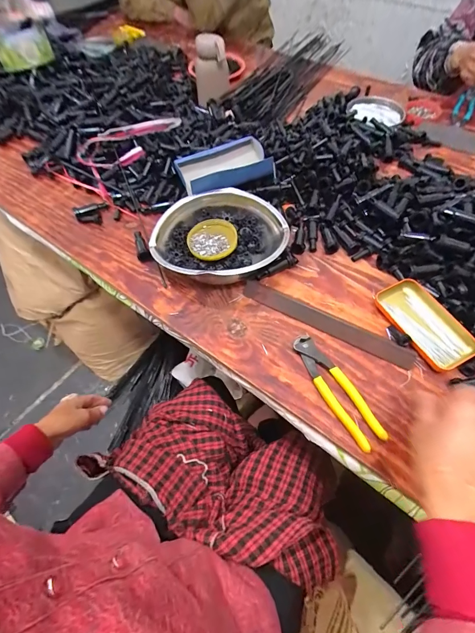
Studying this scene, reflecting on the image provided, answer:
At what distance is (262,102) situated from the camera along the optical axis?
2.786 ft

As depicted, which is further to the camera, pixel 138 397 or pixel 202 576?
pixel 138 397

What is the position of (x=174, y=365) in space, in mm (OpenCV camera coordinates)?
(-228, 176, 1173)

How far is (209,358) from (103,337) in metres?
0.749

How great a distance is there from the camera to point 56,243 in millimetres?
612

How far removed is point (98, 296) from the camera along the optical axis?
0.961 m

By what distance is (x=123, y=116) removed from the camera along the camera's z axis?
71.7 cm

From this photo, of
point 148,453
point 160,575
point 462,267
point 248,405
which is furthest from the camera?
point 248,405

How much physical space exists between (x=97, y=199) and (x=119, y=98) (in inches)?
12.80

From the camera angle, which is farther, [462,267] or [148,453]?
[148,453]

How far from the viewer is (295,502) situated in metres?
0.542

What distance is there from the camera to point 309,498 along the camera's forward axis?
55.5 centimetres

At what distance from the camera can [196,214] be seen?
0.580 m

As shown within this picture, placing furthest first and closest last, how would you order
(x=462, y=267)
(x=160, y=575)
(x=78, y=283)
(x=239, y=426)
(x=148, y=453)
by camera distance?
(x=78, y=283), (x=239, y=426), (x=148, y=453), (x=462, y=267), (x=160, y=575)

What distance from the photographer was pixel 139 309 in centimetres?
55.6

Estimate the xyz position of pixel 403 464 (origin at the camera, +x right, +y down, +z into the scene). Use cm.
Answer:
(19.9, 17.8, 38.9)

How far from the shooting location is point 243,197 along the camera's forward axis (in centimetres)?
56.9

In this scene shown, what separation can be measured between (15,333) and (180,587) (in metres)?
1.468

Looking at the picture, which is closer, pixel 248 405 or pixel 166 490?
pixel 166 490

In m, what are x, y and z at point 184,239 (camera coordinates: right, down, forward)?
(-0.093, -0.136, 0.570)

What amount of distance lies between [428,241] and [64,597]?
60.2 cm

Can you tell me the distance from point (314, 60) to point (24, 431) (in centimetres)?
132.1

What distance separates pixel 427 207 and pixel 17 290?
43.68 inches
